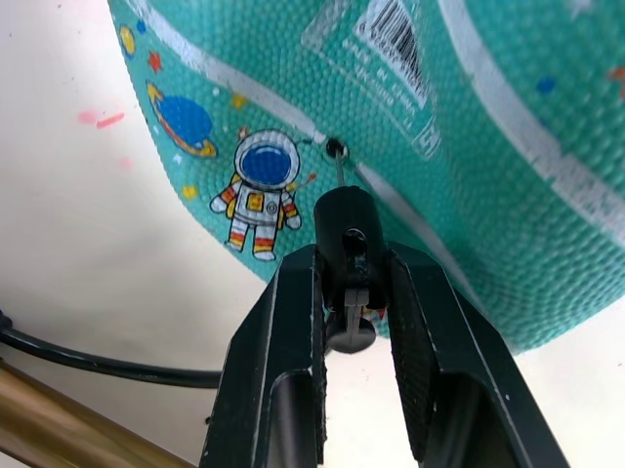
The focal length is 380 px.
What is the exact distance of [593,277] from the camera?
7.0 cm

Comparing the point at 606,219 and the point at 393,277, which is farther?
the point at 393,277

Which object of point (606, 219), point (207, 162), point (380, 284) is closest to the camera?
point (606, 219)

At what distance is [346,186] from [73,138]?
165 mm

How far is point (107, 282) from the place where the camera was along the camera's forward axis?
0.640 feet

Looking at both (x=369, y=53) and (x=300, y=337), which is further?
(x=369, y=53)

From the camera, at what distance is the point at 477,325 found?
67 millimetres

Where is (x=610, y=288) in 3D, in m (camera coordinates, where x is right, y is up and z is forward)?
(0.056, -0.011, 0.071)

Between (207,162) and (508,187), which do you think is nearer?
(508,187)

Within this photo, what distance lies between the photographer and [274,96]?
106 millimetres

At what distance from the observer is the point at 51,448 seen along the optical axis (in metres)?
0.165

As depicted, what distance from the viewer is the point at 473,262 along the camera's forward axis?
8.7cm

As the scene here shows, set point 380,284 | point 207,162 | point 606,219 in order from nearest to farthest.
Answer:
point 606,219 < point 380,284 < point 207,162

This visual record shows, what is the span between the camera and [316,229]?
0.102 m

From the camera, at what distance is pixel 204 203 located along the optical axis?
0.122m

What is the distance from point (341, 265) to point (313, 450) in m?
0.038

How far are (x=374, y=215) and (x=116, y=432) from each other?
0.165 meters

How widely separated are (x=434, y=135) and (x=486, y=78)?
31 millimetres

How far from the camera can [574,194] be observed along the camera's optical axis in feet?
0.203

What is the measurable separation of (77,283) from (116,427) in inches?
2.92

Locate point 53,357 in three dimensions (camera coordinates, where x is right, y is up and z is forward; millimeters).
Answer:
(-127, -61, 183)

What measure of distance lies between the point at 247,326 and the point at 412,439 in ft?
0.128

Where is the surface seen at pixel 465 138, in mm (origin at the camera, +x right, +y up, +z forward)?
(29, 18, 72)
